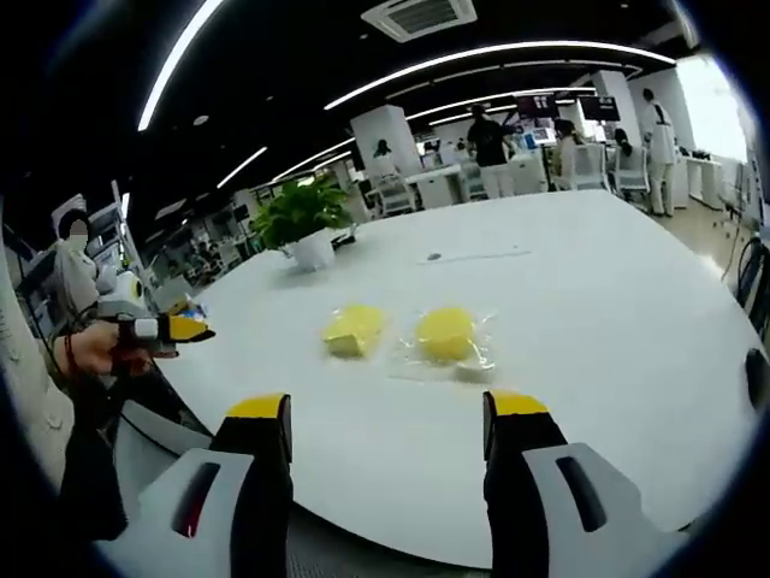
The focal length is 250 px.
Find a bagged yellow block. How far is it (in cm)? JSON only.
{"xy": [351, 336], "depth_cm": 38.9}
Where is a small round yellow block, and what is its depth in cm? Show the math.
Location: (445, 330)
Endpoints: (416, 334), (472, 334)
Size in the image = 472 - 416 = 56 px
Real size: about 7.7 cm
Distance from the camera = focal length * real size / size in the image = 250 * 7.7 / 56 = 34.4 cm
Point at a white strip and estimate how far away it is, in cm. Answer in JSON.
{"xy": [389, 78], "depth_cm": 325.9}
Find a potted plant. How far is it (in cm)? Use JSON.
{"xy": [295, 222], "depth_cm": 77.2}
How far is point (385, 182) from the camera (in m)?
3.47
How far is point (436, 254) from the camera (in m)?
0.67
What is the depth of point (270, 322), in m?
0.64
